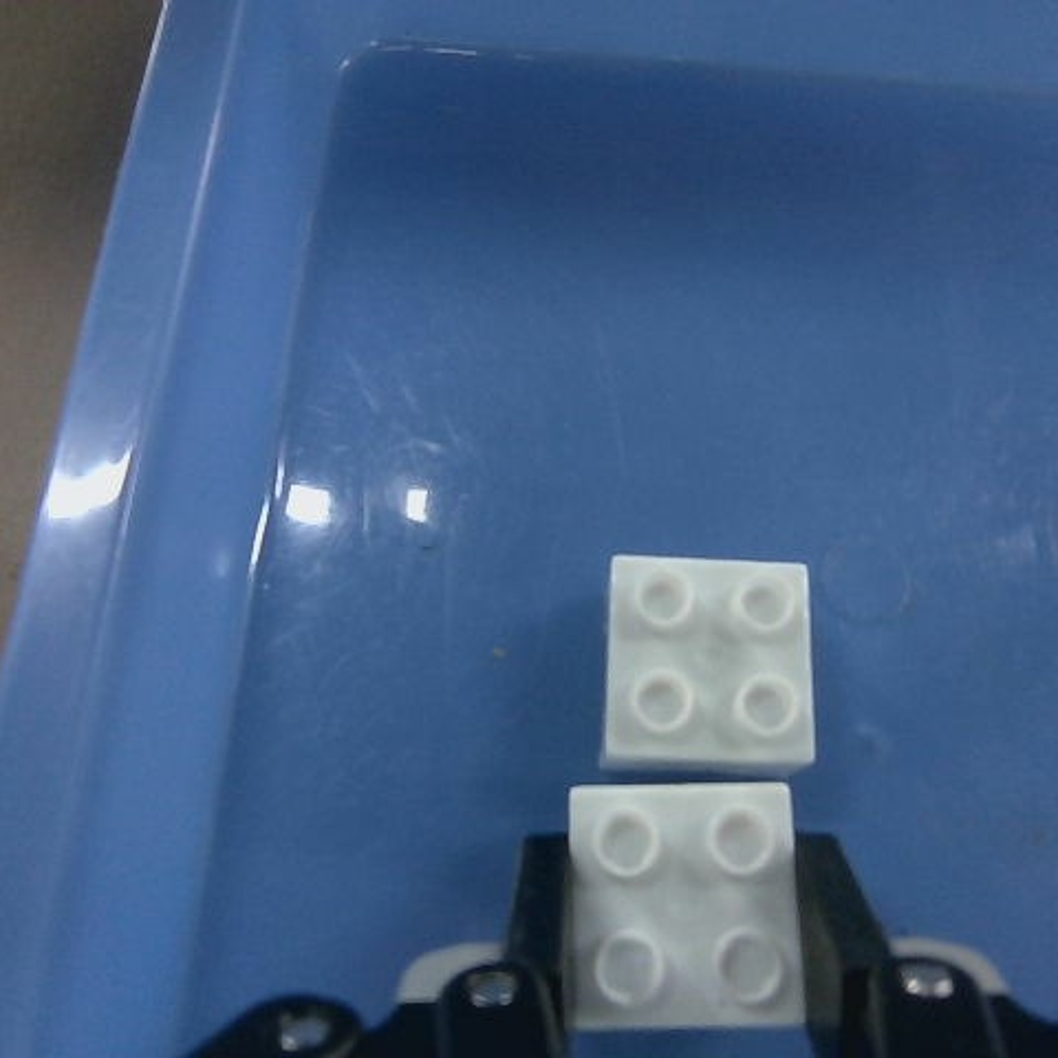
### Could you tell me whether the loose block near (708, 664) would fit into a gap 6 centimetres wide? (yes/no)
yes

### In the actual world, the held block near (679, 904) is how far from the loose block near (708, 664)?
Best guess: 3.5 centimetres.

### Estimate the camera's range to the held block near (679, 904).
Around 13.8 centimetres.

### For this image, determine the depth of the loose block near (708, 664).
15.6 centimetres from the camera.

